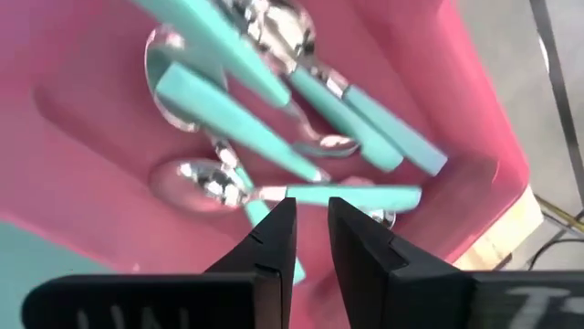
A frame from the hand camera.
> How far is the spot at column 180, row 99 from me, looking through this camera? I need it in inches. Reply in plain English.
Seen from the camera, the spot at column 180, row 99 lies at a depth of 6.3 in.
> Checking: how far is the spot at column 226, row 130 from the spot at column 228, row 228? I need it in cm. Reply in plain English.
The estimated distance from the spot at column 228, row 228 to the spot at column 226, row 130 is 7.5 cm.
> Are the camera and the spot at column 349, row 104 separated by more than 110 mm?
yes
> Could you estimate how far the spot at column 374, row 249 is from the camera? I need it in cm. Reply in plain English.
The spot at column 374, row 249 lies at roughly 6.9 cm from the camera.
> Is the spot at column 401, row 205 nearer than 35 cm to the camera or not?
yes
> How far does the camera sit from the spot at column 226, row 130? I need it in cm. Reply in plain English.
The camera sees the spot at column 226, row 130 at a depth of 17.7 cm.
